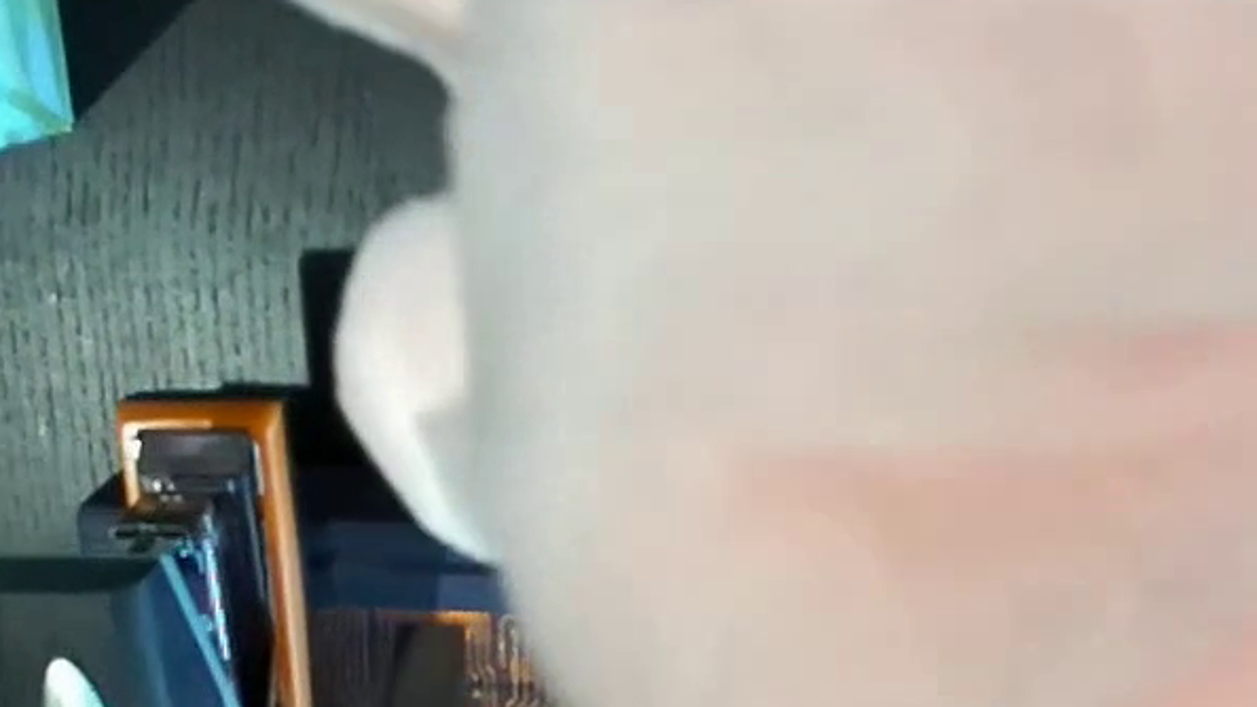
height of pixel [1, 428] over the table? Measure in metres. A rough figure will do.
0.00
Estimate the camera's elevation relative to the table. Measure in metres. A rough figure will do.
0.35
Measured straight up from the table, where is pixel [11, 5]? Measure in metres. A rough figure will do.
0.03
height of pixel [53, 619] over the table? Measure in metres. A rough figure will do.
0.13
